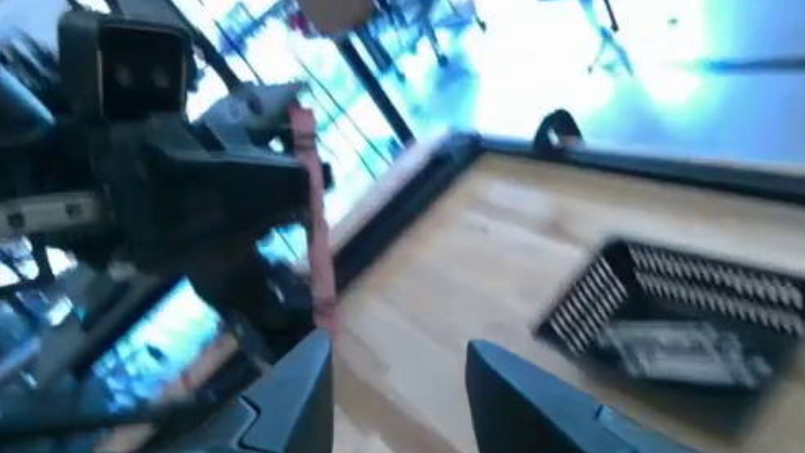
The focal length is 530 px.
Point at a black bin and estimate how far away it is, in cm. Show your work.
Location: (671, 314)
Edges: (669, 380), (696, 252)
Size in the image = √((696 − 669)² + (380 − 252)²) = 131 px
Physical size ≈ 9.3 cm
Depth = focal length × physical size / size in the image = 530 × 9.3 / 131 = 37.6 cm
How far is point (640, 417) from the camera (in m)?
0.38
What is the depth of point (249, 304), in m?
0.66
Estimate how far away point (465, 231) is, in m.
0.65
